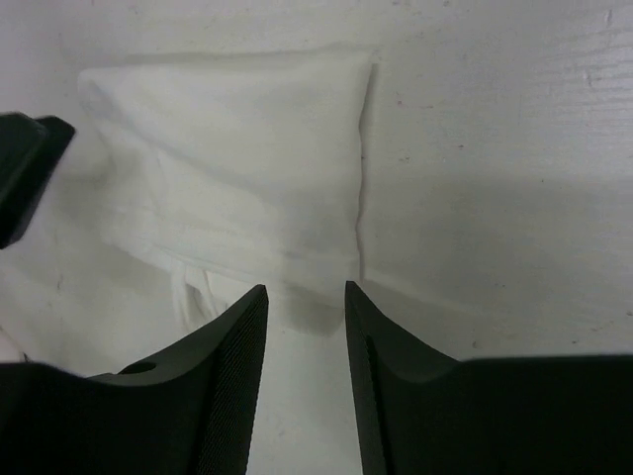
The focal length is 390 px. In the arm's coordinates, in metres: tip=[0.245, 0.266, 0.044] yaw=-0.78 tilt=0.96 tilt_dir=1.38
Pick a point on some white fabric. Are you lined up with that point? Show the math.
White fabric: pixel (233, 182)
Going straight down, the gripper lands at: (336, 281)
Gap right in the image ≈ -0.056 m
Gap up in the image ≈ 0.043 m
Image right, in the arm's axes = (cos(yaw), sin(yaw)) = (cos(-0.78), sin(-0.78)) = (0.711, -0.703)
Image up, in the arm's axes = (-sin(yaw), cos(yaw)) = (0.703, 0.711)
Move = gap right × image right + gap up × image up = -0.056 × (0.711, -0.703) + 0.043 × (0.703, 0.711) = (-0.010, 0.070) m
New position = tip + move = (0.245, 0.266) + (-0.010, 0.070) = (0.235, 0.336) m
Distance to move = √((-0.010)² + 0.070²) = 0.071 m
Lined up (within 0.02 m)? 0.071 ≥ 0.02, so no
